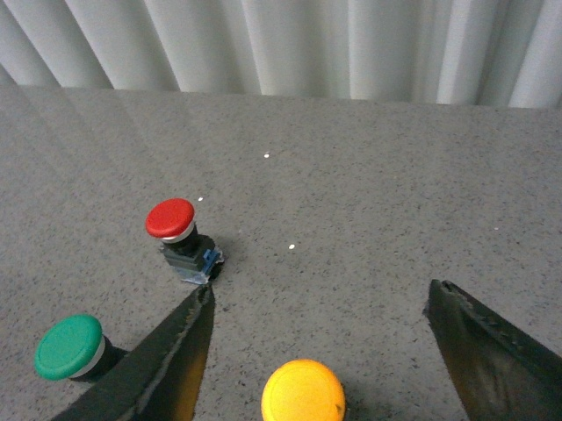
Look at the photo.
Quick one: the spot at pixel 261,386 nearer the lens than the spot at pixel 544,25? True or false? True
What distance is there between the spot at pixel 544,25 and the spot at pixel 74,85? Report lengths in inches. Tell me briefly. It's about 29.6in.
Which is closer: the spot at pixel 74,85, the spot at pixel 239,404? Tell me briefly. That's the spot at pixel 239,404.
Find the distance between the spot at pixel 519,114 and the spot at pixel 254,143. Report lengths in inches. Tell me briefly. Looks like 12.4in.
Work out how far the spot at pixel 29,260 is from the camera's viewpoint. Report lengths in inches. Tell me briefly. Close to 14.4in.
